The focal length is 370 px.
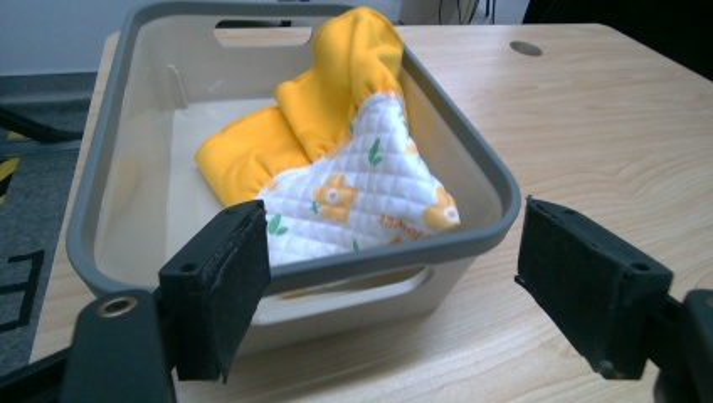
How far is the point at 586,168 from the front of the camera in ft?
1.149

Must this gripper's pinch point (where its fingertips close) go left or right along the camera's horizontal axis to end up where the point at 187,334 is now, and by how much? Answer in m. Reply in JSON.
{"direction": "left", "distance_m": 0.041}

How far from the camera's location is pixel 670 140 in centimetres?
40.6

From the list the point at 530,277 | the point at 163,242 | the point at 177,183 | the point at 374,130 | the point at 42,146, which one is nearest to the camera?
the point at 530,277

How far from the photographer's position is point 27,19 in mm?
1148

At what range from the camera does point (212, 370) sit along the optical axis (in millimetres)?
68

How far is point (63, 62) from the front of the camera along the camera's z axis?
4.148ft

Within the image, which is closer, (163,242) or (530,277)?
(530,277)

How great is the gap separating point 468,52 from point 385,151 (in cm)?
37.6

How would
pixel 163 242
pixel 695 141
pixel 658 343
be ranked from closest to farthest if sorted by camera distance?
pixel 658 343, pixel 163 242, pixel 695 141

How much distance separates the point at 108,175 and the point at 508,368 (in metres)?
0.233

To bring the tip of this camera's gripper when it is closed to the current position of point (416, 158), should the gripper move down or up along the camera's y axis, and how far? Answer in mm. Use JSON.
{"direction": "up", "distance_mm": 30}

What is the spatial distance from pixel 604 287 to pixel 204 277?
0.247 feet

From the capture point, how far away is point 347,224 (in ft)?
0.710

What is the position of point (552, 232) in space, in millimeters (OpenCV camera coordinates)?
(46, 7, 85)

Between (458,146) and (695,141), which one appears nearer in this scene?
(458,146)

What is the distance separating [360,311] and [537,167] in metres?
0.248

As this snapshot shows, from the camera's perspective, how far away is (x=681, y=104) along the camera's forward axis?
47.1cm

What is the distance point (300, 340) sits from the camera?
0.651ft

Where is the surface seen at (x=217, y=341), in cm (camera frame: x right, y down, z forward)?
(-2.6, 2.6, 6.8)

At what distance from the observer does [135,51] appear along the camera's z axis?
24.6 cm

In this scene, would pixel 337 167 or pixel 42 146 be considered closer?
pixel 337 167

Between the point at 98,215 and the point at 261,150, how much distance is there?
0.120 meters

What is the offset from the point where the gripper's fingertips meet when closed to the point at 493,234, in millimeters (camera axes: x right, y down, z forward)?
(49, 7, 43)

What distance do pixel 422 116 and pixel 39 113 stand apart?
1492mm

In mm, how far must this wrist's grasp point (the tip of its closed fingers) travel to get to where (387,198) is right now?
82

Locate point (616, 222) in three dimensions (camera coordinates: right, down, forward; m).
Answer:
(0.217, 0.017, 0.303)
